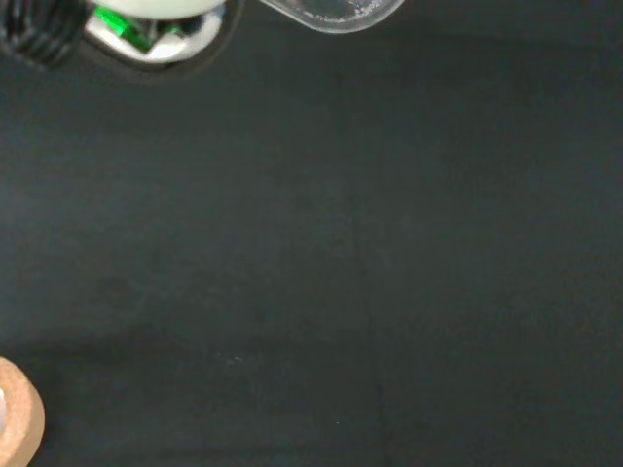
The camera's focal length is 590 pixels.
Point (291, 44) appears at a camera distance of 59.4 centimetres.
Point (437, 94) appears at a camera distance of 58.5 centimetres.
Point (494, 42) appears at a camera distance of 63.9 centimetres.
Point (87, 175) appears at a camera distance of 47.8 centimetres.
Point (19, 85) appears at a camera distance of 51.7 centimetres.
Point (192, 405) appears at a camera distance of 39.6 centimetres.
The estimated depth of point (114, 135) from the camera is 50.3 centimetres.
